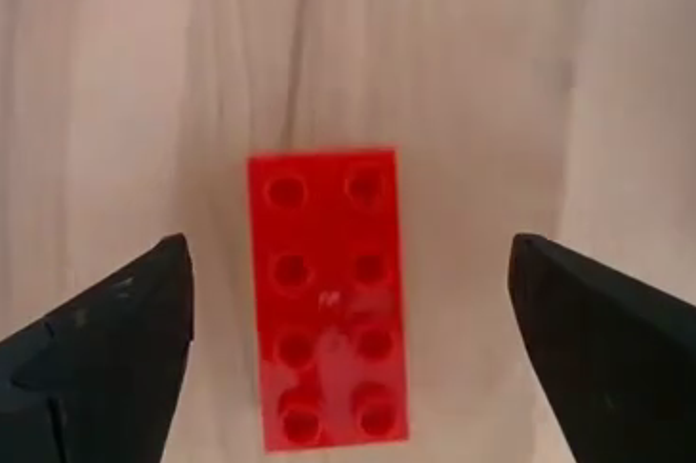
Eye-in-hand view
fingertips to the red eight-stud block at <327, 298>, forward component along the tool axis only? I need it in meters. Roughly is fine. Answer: roughly 0.01 m
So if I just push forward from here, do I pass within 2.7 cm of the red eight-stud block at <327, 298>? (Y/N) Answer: Y
